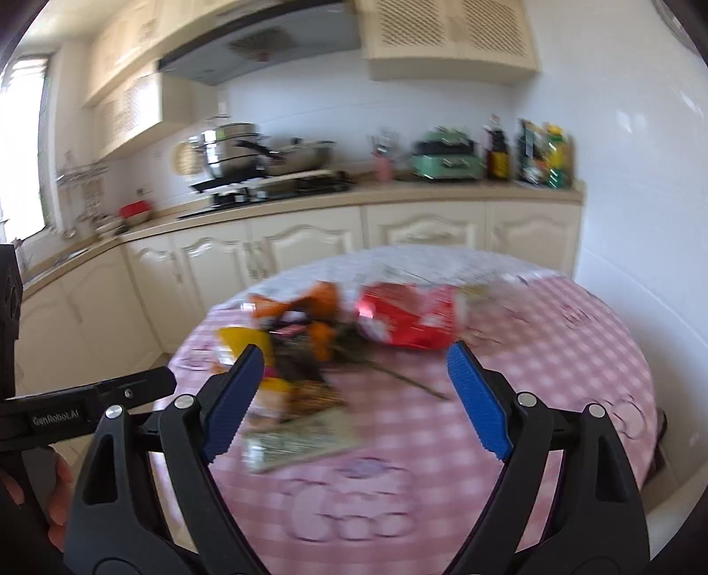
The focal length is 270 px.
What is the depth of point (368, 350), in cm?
27.0
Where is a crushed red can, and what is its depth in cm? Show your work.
Position in the image: (397, 314)
Edges: (357, 314), (456, 318)
Size in pixels = √((456 − 357)² + (318 − 314)²) = 99 px
Real size ≈ 9.2 cm
Distance = focal length × real size ÷ size in pixels = 270 × 9.2 ÷ 99 = 25.1 cm
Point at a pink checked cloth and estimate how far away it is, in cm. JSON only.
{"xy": [394, 506], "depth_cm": 11.8}
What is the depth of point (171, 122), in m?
1.096
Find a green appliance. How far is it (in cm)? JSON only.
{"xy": [446, 154], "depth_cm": 85.2}
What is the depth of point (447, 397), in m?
0.199
